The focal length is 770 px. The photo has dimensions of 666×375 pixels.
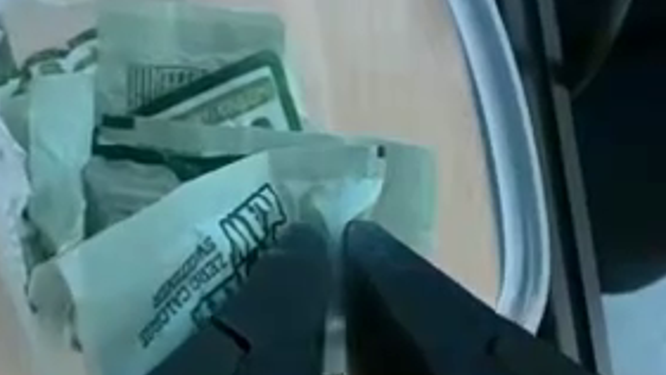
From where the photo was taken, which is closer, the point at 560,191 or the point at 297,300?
the point at 297,300

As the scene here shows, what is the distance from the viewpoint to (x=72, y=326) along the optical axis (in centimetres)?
9.7

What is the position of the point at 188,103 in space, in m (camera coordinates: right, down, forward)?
(-0.021, -0.012, 0.111)

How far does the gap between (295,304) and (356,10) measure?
118 millimetres

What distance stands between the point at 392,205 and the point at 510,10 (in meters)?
0.12

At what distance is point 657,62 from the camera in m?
0.61

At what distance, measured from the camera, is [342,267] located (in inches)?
3.90

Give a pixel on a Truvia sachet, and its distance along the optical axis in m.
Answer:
[186, 267], 0.099 m

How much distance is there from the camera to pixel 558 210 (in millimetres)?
220

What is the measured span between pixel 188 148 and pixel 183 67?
0.043ft

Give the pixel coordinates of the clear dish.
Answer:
(468, 46)

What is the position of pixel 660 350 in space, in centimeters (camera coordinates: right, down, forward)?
(57.3, 28.4, 146.5)

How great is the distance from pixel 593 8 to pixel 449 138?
0.163 ft

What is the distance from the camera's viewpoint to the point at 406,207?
11.4 cm

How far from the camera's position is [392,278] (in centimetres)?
8.8

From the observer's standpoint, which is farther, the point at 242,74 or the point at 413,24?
the point at 413,24

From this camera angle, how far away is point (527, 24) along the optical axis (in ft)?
0.70

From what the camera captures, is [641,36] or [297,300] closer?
[297,300]

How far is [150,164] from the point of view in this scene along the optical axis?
10.6 cm
